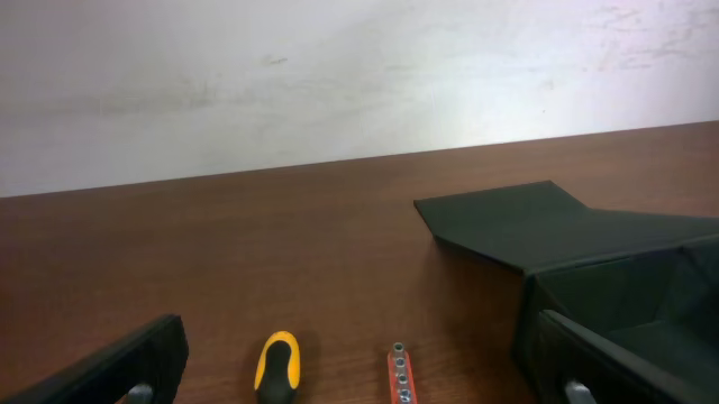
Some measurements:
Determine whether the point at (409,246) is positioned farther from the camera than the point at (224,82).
no
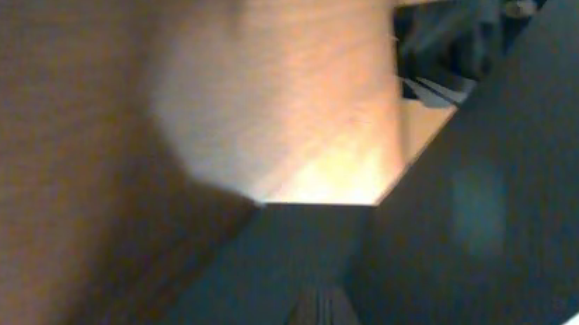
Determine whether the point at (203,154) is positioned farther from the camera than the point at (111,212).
yes
